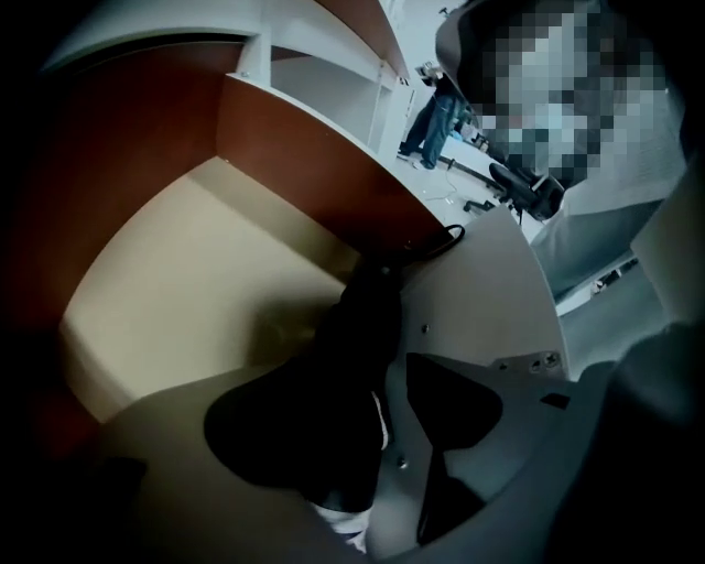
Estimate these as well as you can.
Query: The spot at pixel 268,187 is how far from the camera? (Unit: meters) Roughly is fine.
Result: 0.17
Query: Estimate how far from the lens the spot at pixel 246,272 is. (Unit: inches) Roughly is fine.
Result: 5
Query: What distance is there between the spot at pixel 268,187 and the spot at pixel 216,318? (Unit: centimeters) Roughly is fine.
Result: 15
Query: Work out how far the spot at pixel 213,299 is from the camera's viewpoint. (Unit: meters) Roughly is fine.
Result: 0.11
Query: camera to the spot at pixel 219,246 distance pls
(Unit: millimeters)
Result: 121
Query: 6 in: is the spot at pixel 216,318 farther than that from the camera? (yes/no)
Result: no
